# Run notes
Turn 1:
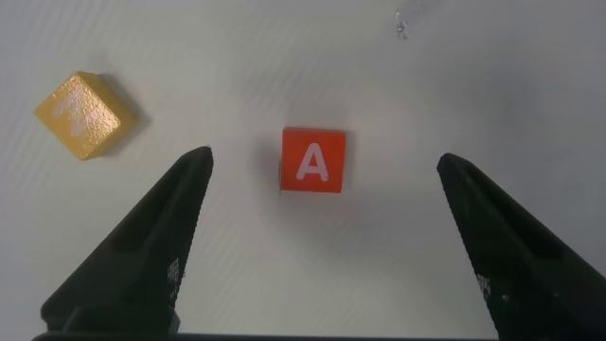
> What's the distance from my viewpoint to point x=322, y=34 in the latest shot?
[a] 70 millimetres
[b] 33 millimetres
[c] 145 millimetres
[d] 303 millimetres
c
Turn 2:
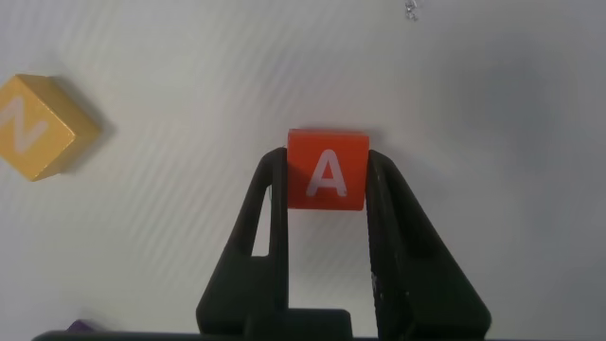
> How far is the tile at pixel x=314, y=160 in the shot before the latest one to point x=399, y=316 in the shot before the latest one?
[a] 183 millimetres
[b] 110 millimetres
b
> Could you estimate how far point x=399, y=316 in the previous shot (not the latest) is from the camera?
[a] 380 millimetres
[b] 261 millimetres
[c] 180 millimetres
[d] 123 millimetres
c
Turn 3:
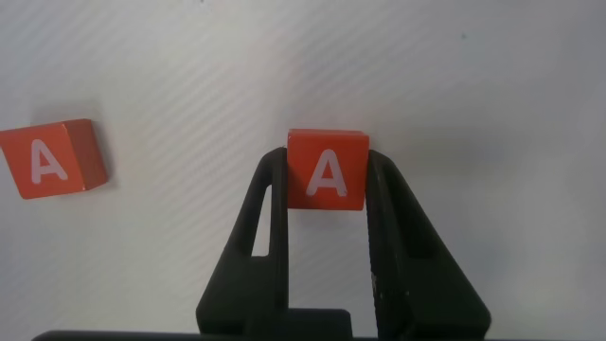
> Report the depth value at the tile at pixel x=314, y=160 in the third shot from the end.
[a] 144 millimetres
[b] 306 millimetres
a
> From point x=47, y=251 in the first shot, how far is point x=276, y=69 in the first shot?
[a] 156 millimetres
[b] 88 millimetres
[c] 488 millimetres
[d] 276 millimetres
a
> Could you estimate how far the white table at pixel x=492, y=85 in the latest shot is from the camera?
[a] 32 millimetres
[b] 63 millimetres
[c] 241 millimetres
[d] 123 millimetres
d
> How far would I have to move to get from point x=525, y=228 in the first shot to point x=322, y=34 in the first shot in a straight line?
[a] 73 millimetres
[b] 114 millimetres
b
